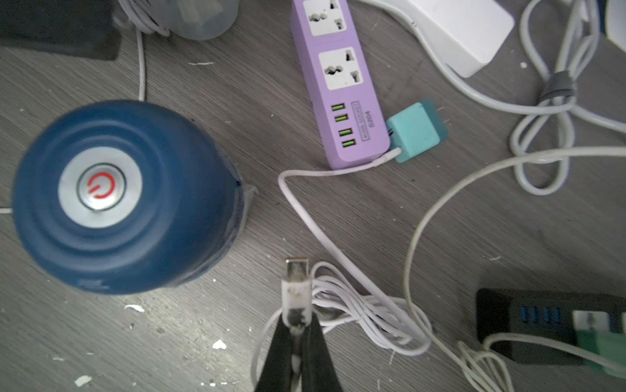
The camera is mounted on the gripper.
### I need the actual distance from the purple power strip at [342, 88] to the teal adapter at [414, 132], not the on-screen one. Answer in centimeters. Leave out the unit.
7.4

### What is the distance between the point at [421, 109] and the point at [139, 358], measured point to point in centimeters? Leave out the unit.
31.0

### Is the purple power strip at [342, 88] less than 30 cm from the camera? Return a boolean.
True

### what depth is the teal adapter at [414, 132] at
Answer in centimeters. Leave out the unit.
19.4

### Would you say the point at [224, 210] or the point at [454, 54] is farther from the camera?
point at [454, 54]

### Estimate how far from the lens the point at [139, 358] is. Answer in centimeters. Leave out the unit.
17.9

